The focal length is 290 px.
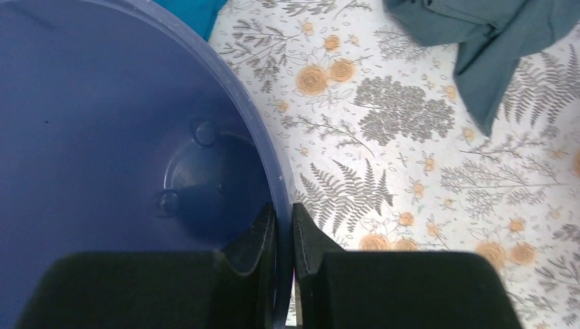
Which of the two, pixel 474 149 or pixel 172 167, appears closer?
pixel 172 167

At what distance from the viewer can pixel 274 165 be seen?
4.77 inches

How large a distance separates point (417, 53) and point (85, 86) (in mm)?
364

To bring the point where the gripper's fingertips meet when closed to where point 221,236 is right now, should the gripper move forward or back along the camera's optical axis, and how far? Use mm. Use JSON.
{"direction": "forward", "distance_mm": 44}

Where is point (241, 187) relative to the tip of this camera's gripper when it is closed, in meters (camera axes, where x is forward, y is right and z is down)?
(0.039, -0.030, -0.006)

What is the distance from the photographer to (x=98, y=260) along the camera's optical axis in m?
0.034

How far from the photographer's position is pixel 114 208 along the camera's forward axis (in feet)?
0.644

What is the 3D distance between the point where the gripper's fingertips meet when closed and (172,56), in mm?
102

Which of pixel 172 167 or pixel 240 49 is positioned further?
pixel 240 49

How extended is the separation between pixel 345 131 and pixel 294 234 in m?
0.298

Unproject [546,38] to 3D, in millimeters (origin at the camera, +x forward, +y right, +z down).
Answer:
(344, 301, -152)

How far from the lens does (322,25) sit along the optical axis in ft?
1.263

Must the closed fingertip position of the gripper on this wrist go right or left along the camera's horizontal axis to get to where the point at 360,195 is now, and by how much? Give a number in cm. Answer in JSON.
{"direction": "right", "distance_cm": 9.3}

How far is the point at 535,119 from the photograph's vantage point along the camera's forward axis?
1.205 feet

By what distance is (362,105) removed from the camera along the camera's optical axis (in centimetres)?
38.4

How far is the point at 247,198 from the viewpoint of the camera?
18.7cm

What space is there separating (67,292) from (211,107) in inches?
6.23

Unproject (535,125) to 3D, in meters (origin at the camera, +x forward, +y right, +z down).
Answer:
(0.367, 0.308, -0.053)

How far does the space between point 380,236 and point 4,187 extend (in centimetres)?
36.8

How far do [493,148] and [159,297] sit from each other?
0.438m

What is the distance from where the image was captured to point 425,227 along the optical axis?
1.256ft

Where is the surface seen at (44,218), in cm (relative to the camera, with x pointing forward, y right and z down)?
(17.7, -15.1, 3.1)

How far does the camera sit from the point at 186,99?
0.590 ft

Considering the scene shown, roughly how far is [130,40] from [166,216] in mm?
112

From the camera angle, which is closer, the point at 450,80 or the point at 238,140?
the point at 238,140
